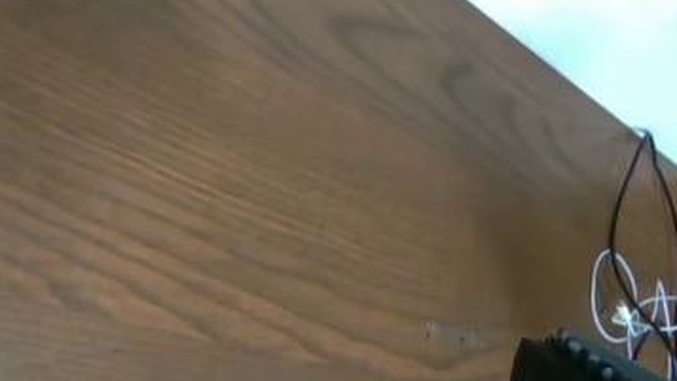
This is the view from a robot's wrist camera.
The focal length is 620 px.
### Is the point at (234, 156) or is the point at (319, 46) the farther one from the camera? Tell me briefly.
The point at (319, 46), by depth.

### Which has the lower depth value, the point at (181, 215) or the point at (490, 74)? Answer in a sentence.
It looks like the point at (181, 215) is nearer.

### depth from camera for the point at (401, 188)
Use cm. Tell me briefly.
51.2 centimetres.

### From where this photo was taken, how far away is the point at (459, 222)? Use cm. Answer in a sentence.
The depth is 56.4 centimetres.

### Could you check if the point at (674, 27) is closer to the camera than 40 centimetres?
no

### Estimate the real-world distance between the point at (674, 27) and the point at (181, 215). Use cm. Tell me briefly.
Estimated: 49.8 centimetres.

### Estimate the true distance between the point at (234, 156) and the point at (401, 188). Use cm. Tell me briefly.
About 16.5 centimetres apart.

